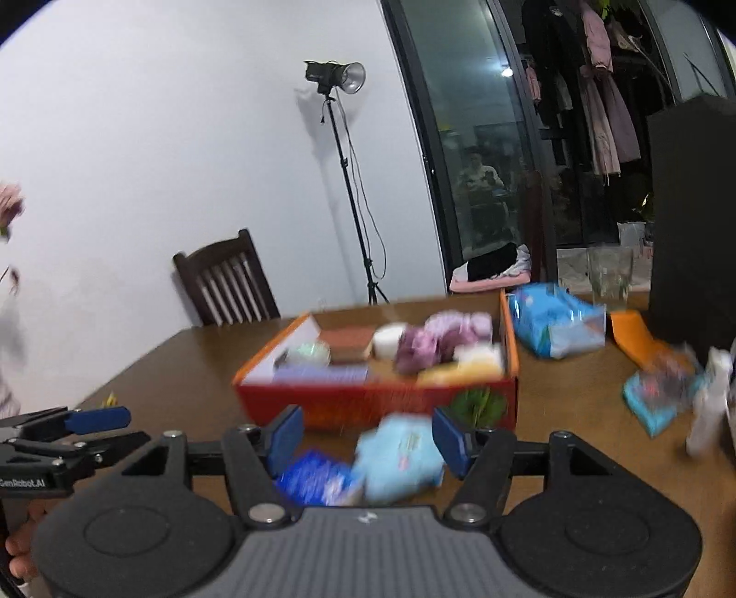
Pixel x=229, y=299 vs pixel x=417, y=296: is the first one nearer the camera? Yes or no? yes
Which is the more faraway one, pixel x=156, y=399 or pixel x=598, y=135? pixel x=598, y=135
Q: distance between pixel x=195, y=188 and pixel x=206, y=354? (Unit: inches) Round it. 27 in
